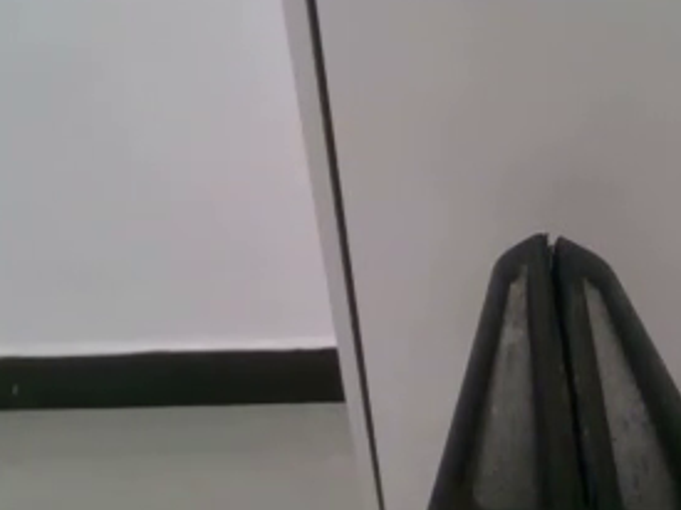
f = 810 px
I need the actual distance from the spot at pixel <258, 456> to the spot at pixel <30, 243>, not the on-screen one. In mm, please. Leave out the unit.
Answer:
264
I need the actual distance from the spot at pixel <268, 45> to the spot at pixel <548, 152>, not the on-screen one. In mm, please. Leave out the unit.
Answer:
319
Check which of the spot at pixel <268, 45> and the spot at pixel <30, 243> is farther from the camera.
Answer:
spot at pixel <30, 243>
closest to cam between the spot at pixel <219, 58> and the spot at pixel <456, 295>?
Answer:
spot at pixel <456, 295>
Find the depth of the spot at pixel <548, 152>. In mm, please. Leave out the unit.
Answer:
330
